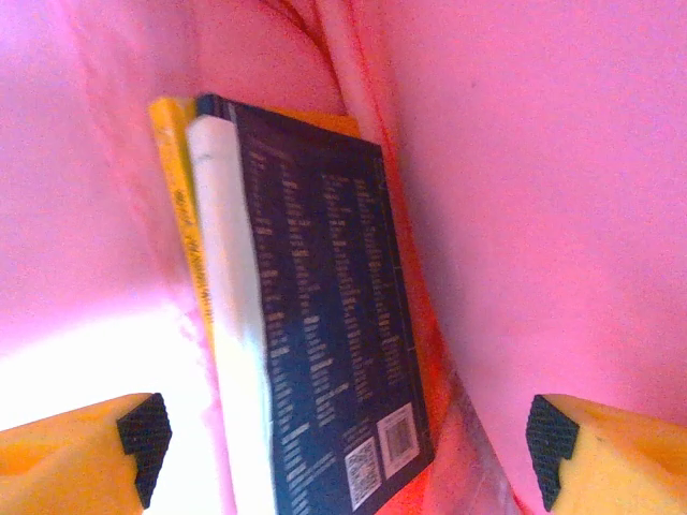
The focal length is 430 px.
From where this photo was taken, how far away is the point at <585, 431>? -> I'd say 74mm.
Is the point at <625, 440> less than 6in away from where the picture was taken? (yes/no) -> yes
